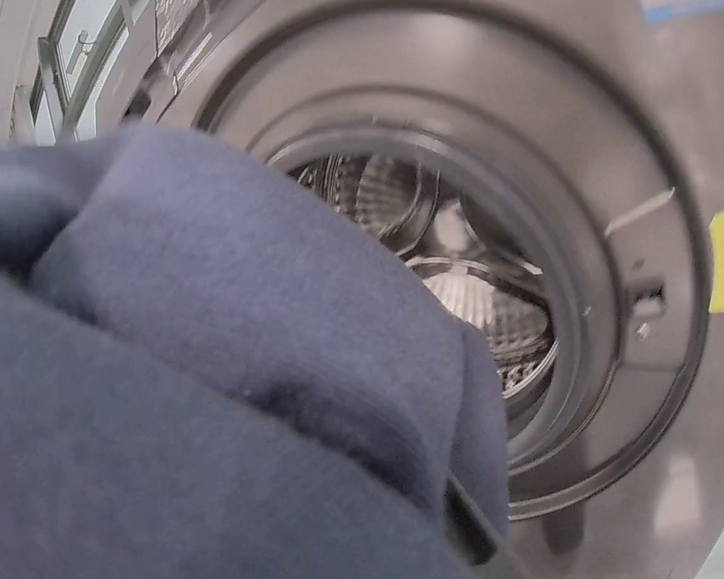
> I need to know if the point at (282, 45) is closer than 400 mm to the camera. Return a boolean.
true
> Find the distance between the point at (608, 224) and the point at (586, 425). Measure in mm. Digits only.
147
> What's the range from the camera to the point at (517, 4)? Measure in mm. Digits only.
108
